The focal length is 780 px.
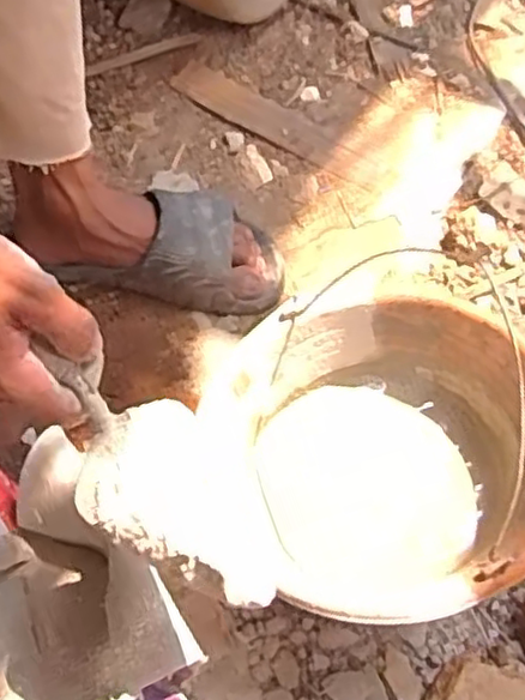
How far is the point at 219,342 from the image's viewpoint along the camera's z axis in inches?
29.40

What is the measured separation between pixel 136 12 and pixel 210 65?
0.442ft

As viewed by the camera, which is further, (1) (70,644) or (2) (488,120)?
(2) (488,120)

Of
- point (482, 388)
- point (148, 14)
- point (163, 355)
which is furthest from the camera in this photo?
point (148, 14)

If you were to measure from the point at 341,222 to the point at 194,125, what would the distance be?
20.7 cm

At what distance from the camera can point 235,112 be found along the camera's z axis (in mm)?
898

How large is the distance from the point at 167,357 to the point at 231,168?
0.245 m

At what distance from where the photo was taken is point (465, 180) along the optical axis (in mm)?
860

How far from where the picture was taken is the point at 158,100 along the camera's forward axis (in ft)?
2.932

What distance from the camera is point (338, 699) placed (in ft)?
1.943

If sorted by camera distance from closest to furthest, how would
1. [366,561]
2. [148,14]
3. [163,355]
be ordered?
1. [366,561]
2. [163,355]
3. [148,14]

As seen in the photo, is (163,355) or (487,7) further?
(487,7)

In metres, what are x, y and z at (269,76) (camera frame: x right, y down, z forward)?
(0.008, -0.321, 0.925)

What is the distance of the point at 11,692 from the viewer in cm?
56.6

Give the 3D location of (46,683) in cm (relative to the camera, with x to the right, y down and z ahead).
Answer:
(-16.0, 24.7, 56.6)

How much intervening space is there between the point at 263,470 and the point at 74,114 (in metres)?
0.333

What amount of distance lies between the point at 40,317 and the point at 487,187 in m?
0.612

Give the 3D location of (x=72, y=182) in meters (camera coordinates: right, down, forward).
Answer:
(-0.168, -0.147, 0.690)

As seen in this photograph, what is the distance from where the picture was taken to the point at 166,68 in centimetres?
90.3

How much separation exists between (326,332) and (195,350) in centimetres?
18.6

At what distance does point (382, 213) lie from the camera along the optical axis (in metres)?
0.822

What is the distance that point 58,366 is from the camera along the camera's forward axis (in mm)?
427

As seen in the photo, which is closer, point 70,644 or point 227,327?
point 70,644
